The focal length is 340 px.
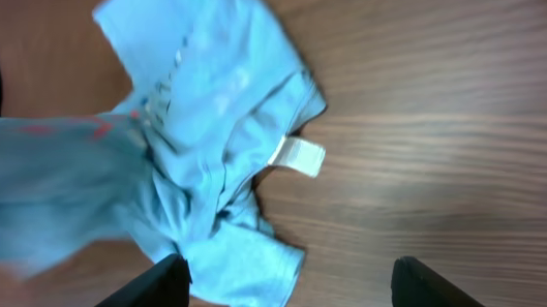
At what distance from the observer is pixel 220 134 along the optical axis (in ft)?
0.928

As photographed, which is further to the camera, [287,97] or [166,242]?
[166,242]

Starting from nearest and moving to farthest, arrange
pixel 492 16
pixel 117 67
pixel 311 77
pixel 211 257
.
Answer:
1. pixel 492 16
2. pixel 311 77
3. pixel 211 257
4. pixel 117 67

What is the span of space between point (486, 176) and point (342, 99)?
0.122 metres

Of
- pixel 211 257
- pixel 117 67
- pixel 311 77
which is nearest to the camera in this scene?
pixel 311 77

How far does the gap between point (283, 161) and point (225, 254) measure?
0.100m

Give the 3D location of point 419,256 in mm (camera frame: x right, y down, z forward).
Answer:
(111, 79, 250)

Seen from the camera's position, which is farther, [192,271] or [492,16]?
[192,271]

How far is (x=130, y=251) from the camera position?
384mm

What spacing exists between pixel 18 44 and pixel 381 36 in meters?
0.504

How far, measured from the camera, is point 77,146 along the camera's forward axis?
252 mm

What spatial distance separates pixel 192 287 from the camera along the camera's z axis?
32.4 cm

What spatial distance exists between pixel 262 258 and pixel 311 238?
0.049 meters

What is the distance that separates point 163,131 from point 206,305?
0.577 feet

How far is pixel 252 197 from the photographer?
0.305m

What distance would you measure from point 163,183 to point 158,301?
0.234 meters

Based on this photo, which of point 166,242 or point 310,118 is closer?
point 310,118

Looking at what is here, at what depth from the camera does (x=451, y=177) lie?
0.241m

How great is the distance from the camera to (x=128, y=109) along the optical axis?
36.6 cm

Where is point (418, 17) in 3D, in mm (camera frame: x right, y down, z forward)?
(113, -106, 254)

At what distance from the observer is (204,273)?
12.47 inches

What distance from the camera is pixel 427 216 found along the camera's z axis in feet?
0.814

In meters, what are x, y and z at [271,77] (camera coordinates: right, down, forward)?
(-0.001, -0.063, 0.277)
